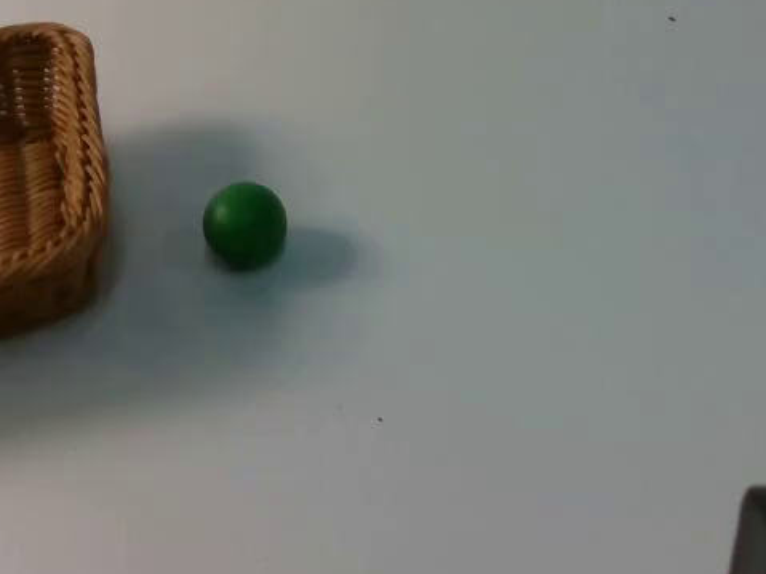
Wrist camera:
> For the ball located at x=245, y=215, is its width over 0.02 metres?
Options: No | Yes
Yes
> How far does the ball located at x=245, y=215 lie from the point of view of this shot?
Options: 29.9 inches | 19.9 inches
19.9 inches
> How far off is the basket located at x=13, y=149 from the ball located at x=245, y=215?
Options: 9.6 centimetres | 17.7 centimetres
17.7 centimetres
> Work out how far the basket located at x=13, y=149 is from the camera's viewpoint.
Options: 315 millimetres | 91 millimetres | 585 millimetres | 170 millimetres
585 millimetres
